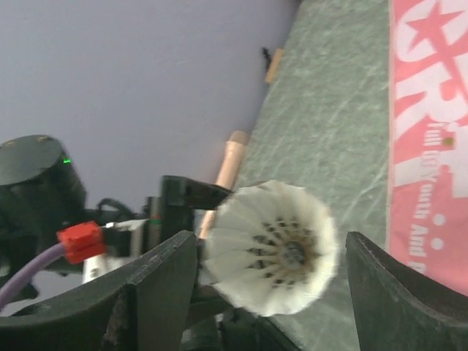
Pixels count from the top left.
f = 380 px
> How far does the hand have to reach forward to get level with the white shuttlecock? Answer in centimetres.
1.6 cm
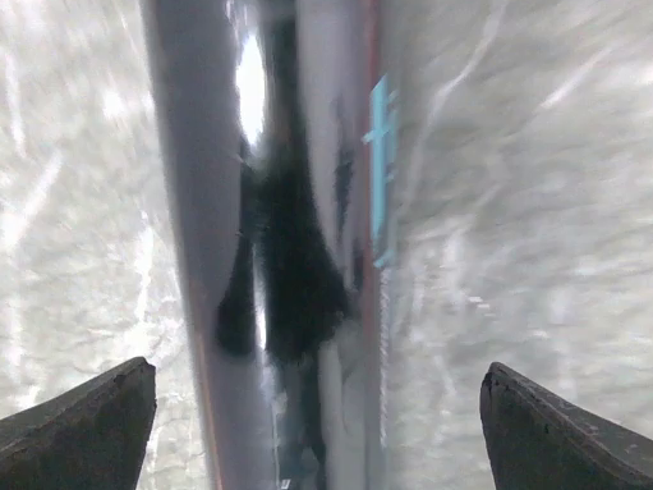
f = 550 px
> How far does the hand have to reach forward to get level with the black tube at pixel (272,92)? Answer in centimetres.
3.0 cm
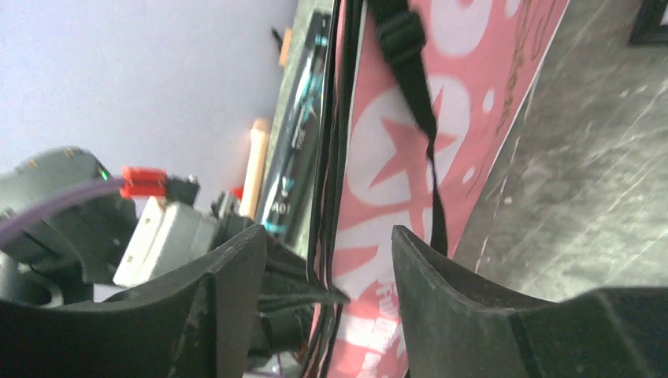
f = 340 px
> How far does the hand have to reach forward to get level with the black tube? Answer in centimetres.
28.3 cm
